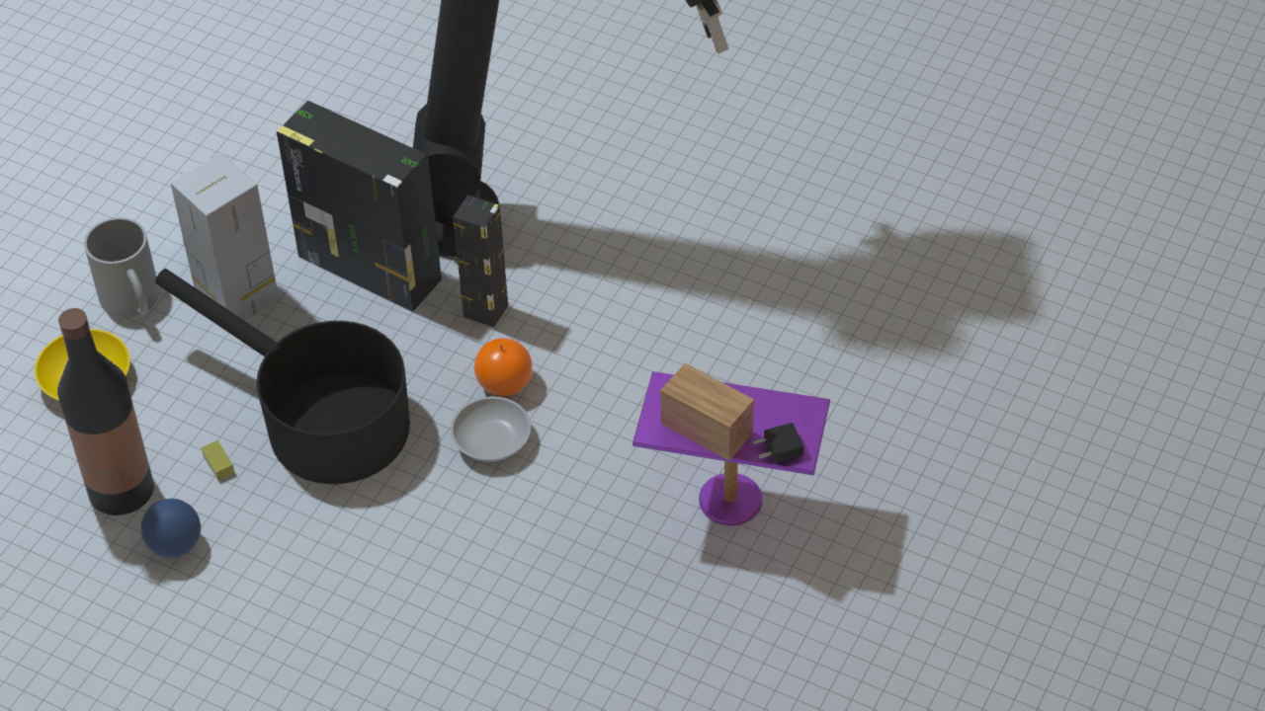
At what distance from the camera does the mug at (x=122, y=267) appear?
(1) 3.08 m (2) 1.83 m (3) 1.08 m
1
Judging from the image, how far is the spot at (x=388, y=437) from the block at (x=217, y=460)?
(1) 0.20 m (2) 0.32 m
1
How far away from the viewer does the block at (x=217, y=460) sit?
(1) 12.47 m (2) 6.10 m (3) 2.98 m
3
